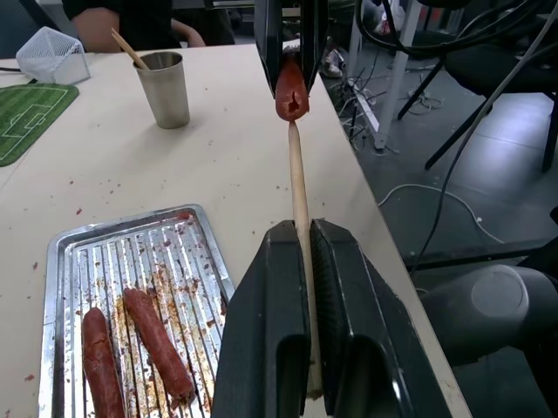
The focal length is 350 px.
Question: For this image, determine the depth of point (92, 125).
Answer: 49.7 centimeters

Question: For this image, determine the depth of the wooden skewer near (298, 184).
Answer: 11.2 centimeters

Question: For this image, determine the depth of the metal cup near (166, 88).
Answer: 44.5 centimeters

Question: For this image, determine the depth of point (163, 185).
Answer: 39.2 centimeters

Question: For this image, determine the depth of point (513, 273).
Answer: 40.3 centimeters

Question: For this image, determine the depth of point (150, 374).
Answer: 23.1 centimeters

